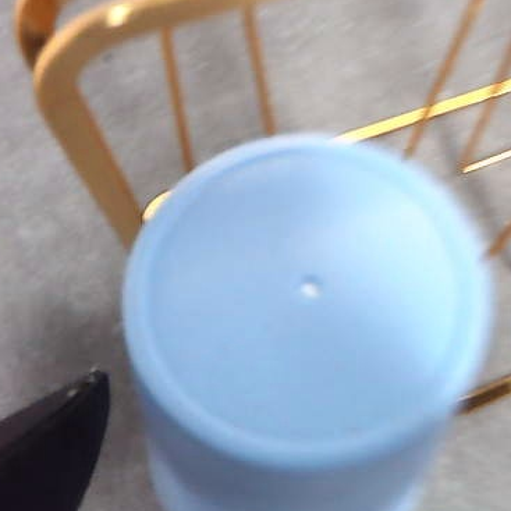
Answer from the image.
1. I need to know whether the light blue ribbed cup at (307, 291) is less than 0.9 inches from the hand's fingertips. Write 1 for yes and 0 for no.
0
